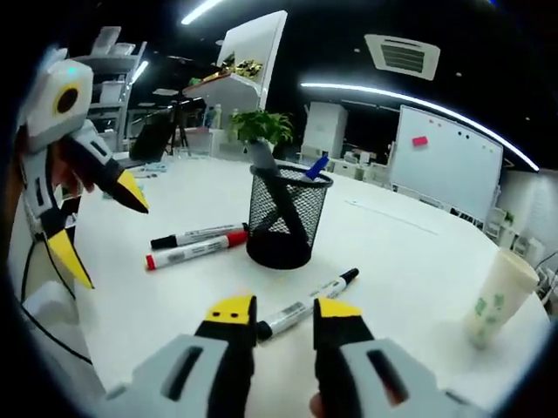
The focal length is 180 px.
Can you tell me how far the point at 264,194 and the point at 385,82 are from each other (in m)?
3.85

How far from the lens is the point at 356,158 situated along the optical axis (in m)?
4.93

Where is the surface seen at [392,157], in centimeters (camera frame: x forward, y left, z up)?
(107.8, -72.4, 35.6)

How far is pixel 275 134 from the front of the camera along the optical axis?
0.90 meters

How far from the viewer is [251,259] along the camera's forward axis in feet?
0.65

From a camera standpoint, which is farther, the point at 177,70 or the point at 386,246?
the point at 177,70

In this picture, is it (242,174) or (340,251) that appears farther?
(242,174)

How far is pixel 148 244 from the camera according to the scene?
0.568ft

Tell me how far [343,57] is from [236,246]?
3.41 m

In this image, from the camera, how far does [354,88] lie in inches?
124.04

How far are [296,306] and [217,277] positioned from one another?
0.08 m

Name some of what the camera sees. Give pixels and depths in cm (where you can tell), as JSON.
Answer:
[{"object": "black-capped whiteboard marker", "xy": [308, 304], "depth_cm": 13.3}, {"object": "white table", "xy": [410, 261], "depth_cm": 23.8}, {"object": "paper cup", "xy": [495, 299]}, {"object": "blue-capped marker", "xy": [316, 166], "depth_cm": 21.2}, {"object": "black mesh pen holder", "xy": [283, 219]}, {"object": "dark laser pointer", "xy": [264, 163], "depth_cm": 15.4}]

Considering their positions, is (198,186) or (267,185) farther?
(198,186)

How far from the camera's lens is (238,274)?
0.556 feet

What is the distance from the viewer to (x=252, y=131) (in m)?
0.87

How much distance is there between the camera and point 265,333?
103 millimetres

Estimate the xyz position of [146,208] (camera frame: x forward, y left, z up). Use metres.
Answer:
(0.146, 0.143, 0.000)

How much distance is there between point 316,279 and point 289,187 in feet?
0.33
